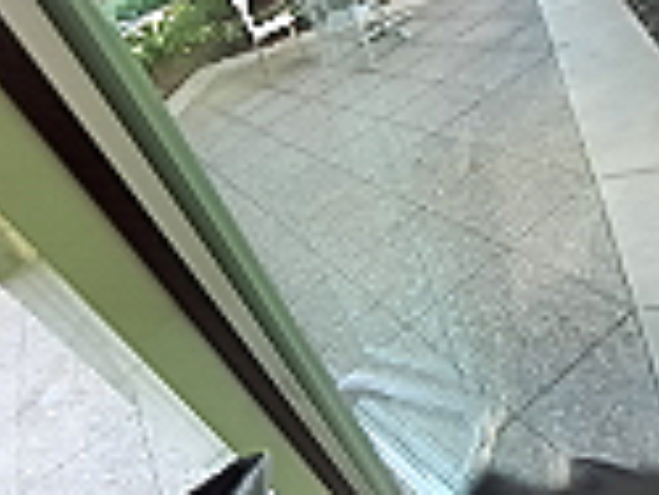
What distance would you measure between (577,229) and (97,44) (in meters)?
1.397

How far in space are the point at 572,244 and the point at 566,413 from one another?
1.677ft

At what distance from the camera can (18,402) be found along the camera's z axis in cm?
213.2

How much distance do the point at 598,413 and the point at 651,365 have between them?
0.545 feet

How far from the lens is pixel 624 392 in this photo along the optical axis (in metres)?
1.028

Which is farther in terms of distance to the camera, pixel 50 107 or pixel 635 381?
pixel 635 381

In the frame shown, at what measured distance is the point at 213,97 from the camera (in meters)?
0.434

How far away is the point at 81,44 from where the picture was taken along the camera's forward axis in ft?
0.902

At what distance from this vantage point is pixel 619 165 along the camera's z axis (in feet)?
4.847

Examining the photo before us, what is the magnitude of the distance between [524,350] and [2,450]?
2020mm

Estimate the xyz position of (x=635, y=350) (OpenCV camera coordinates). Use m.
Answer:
(0.722, 0.244, 1.079)

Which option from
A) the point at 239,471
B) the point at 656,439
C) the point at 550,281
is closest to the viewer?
the point at 239,471

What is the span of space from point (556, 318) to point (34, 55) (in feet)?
4.077

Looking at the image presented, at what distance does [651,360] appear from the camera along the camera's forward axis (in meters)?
1.046

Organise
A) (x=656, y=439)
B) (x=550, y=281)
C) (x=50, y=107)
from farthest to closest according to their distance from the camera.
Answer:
(x=550, y=281), (x=656, y=439), (x=50, y=107)

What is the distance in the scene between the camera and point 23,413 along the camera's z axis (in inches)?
81.43

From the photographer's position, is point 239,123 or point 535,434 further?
point 535,434

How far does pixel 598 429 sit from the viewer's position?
3.304 feet

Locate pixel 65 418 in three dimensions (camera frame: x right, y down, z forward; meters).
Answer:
(-1.039, 0.679, 1.935)

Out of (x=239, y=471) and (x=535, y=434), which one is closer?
(x=239, y=471)

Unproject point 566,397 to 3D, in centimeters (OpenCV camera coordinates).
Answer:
(55.0, 35.0, 106.9)

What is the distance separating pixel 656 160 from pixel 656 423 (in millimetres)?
872

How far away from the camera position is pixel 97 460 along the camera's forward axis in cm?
171.8
